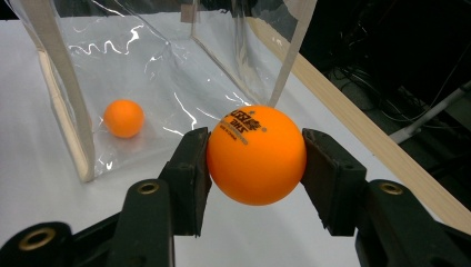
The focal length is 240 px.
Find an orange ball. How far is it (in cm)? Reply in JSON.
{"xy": [256, 151], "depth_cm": 7.0}
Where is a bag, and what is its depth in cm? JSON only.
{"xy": [190, 58], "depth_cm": 37.9}
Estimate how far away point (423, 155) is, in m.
1.387
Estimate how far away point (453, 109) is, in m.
1.259
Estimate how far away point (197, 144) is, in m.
0.081
